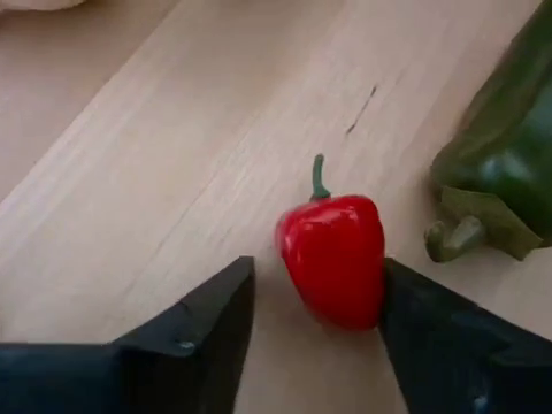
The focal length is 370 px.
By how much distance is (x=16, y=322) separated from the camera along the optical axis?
0.339 ft

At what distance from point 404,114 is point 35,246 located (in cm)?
12.6

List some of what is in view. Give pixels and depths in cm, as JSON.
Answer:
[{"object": "green pepper", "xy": [543, 138], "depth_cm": 9.1}]

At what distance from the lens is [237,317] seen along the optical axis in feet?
0.29

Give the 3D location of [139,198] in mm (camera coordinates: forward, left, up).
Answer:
(114, 42, 3)

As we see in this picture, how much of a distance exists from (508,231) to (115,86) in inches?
4.86

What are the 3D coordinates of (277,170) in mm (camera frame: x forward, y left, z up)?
(121, -1, 12)

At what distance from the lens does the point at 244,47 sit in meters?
0.13

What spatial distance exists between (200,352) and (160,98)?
0.292 ft

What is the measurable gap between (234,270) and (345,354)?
4.4 centimetres

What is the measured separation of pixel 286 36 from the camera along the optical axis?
132mm

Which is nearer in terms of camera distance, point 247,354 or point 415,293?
point 415,293

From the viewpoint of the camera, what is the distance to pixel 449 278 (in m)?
0.12

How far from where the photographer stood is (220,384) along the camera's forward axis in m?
0.08

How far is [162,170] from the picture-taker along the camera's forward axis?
0.12 metres

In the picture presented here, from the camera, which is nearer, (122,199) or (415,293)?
(415,293)

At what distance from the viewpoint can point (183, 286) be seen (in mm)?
110

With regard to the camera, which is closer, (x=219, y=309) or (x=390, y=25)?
(x=219, y=309)
